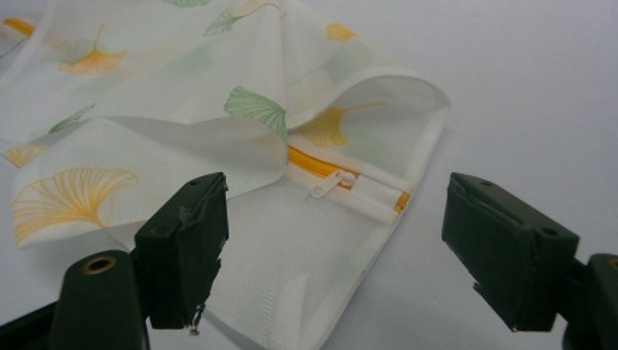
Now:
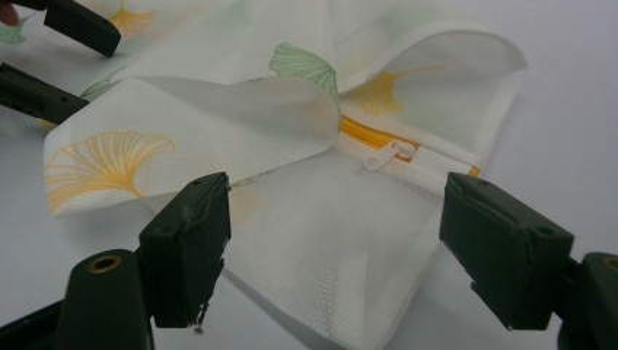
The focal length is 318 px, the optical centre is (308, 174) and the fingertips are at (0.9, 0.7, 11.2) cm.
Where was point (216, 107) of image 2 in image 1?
[177, 143]
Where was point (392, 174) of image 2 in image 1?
[335, 200]
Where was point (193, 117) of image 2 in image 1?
[154, 153]
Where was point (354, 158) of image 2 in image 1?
[303, 186]
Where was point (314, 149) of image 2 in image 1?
[266, 180]
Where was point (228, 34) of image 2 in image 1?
[188, 78]
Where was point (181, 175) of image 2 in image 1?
[143, 207]
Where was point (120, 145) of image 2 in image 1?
[86, 179]
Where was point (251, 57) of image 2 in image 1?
[209, 100]
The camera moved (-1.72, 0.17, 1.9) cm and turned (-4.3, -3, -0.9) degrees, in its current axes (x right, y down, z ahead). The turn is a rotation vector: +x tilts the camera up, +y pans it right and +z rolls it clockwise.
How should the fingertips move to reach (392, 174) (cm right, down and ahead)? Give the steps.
Same point in image 1: (335, 200)
Lens distortion: small
Without the rotation = (335, 200) rotated by (4.3, 3, 0.9) degrees = (352, 177)
Parallax in x = 352 - 392 = -40 px
Pixels from centre = 352 - 308 = 44 px
Depth = (focal length × move right - pixels from centre × move ahead) / parallax = (318 × (-1.72) - 44 × 1.9) / (-40) = (-546.96 - 83.6) / (-40) = -630.56 / (-40) = 15.8 cm
Right of the camera = (x - centre x) × depth / focal length = (392 - 308) × 15.8 / 318 = 4.2 cm
Down from the camera = (y - centre y) × depth / focal length = (174 - 174) × 15.8 / 318 = 0.0 cm
From the fingertips = (right, down, depth) - fingertips = (4.2, 0.0, 15.8) - (0.9, 0.7, 11.2) = (3.3, -0.7, 4.6) cm
Between the fingers? no
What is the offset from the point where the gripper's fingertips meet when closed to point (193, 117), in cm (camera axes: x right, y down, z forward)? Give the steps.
Same point in image 1: (154, 153)
Lens distortion: small
Without the rotation = (154, 153) rotated by (4.3, 3, 0.9) degrees = (173, 127)
Parallax in x = 173 - 193 = -20 px
Pixels from centre = 173 - 308 = -135 px
Depth = (focal length × move right - pixels from centre × move ahead) / parallax = (318 × (-1.72) - (-135) × 1.9) / (-20) = (-546.96 - (-256.5)) / (-20) = -290.46 / (-20) = 14.5 cm
Right of the camera = (x - centre x) × depth / focal length = (193 - 308) × 14.5 / 318 = -5.2 cm
Down from the camera = (y - centre y) × depth / focal length = (117 - 174) × 14.5 / 318 = -2.6 cm
From the fingertips = (right, down, depth) - fingertips = (-5.2, -2.6, 14.5) - (0.9, 0.7, 11.2) = (-6.1, -3.3, 3.3) cm
Between the fingers? no
